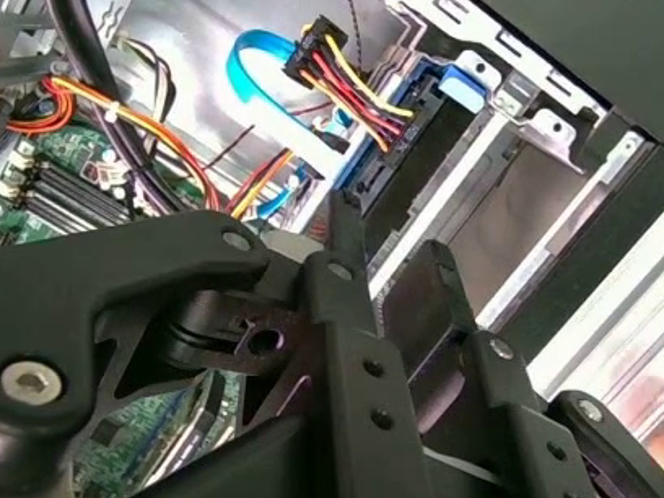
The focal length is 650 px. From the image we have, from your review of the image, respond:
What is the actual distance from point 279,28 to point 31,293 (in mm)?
324

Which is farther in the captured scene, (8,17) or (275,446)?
(8,17)

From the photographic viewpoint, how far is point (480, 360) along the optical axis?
0.12m

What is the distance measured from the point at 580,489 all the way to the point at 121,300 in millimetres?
69

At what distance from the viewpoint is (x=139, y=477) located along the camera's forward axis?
1.337 ft

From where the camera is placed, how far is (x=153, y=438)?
443mm

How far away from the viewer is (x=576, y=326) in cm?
43.7

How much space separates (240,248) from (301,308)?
16 millimetres

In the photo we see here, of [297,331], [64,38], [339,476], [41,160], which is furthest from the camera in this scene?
[41,160]

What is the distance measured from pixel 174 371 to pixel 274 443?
4.2 centimetres

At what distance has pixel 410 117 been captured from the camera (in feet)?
0.77

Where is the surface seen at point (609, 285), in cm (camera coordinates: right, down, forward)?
(18.6, 2.5, 42.7)

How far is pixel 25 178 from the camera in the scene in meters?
0.37

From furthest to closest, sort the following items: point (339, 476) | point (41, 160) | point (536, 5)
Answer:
1. point (41, 160)
2. point (536, 5)
3. point (339, 476)

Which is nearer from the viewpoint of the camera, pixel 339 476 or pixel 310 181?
pixel 339 476

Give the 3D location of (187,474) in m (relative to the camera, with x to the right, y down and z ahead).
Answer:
(-0.016, 0.025, 0.071)

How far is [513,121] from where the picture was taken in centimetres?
23.8

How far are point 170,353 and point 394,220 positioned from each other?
15.2cm

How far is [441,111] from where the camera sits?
24.0 cm

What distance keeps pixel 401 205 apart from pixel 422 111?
0.125ft

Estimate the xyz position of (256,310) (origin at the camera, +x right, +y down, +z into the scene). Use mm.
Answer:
(-14, 11, 117)

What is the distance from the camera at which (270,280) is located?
0.12 metres

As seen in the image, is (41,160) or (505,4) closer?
(505,4)
